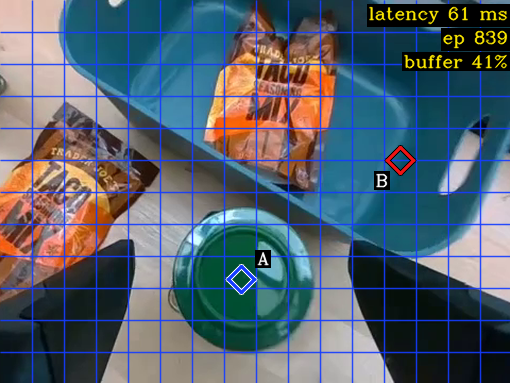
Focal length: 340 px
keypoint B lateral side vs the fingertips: right
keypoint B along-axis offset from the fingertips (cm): 11.5
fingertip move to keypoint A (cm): left by 0.1 / down by 0.6 / back by 0.6
